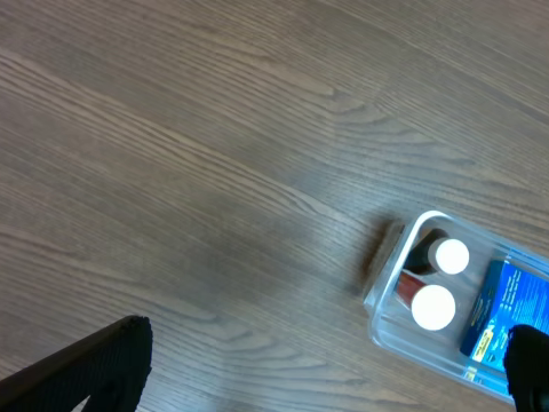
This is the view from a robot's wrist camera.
how far ahead of the gripper tips is the white cap located at [434, 302] along its axis
Use a full sentence.
Answer:
The forward offset of the white cap located at [434, 302] from the gripper's fingertips along the gripper's axis is 6.0 inches.
Compute the lateral displacement of the white cap located at [434, 302] from the center of the fingertips. Use a full sentence.
Answer:
The left/right gap between the gripper fingers and the white cap located at [434, 302] measures 3.2 inches to the right.
